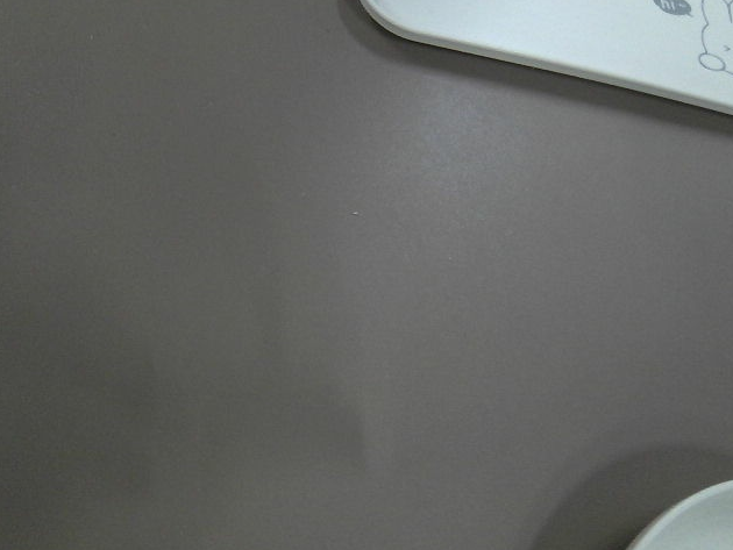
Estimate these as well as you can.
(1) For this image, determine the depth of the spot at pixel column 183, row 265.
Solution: Approximately 226 mm.
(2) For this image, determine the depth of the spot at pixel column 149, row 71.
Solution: Approximately 246 mm.
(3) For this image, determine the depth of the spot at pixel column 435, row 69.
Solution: Approximately 283 mm.
